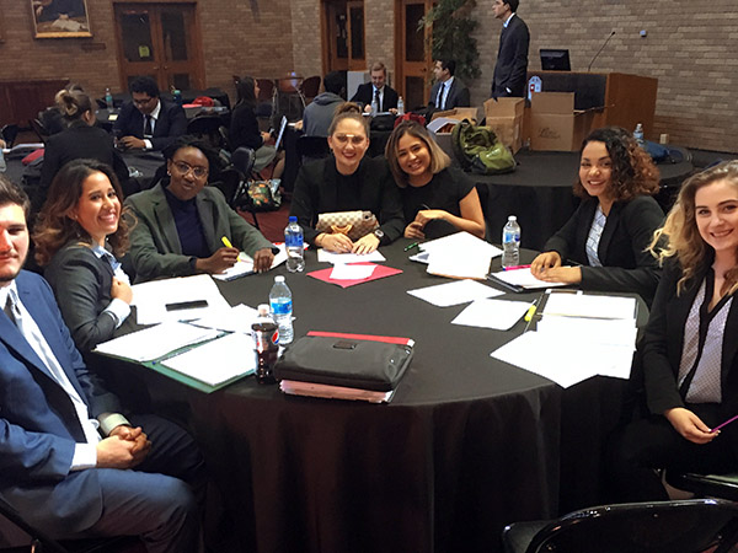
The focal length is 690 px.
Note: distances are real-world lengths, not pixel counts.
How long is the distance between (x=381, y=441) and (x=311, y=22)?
12.6 meters

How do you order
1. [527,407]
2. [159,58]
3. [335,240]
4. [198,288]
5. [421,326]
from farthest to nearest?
1. [159,58]
2. [335,240]
3. [198,288]
4. [421,326]
5. [527,407]

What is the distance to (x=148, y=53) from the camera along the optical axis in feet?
42.0

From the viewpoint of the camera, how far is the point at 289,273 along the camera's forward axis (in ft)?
9.43

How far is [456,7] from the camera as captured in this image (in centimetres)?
988

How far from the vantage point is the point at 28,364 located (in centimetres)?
176

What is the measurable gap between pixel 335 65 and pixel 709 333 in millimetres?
12047

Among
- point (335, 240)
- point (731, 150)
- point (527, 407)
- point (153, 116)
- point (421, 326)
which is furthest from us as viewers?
point (731, 150)

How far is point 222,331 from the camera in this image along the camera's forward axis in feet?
7.39

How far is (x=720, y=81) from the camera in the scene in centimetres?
765

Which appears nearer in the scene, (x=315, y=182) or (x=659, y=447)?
(x=659, y=447)

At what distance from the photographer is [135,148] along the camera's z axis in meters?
5.73

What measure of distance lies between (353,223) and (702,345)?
1.76 m

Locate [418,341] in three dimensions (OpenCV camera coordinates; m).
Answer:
(0.16, 0.20, 2.14)

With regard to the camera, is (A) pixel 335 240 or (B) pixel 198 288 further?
(A) pixel 335 240

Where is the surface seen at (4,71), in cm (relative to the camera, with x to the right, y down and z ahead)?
(-618, -347, 1166)

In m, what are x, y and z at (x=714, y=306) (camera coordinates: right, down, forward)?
(1.03, 0.09, 2.05)

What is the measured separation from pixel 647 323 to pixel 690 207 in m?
0.40

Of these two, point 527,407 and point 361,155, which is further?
point 361,155

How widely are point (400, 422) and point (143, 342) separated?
908 millimetres

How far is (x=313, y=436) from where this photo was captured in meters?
1.81

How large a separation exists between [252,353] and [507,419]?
77 centimetres

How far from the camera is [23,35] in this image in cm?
1166
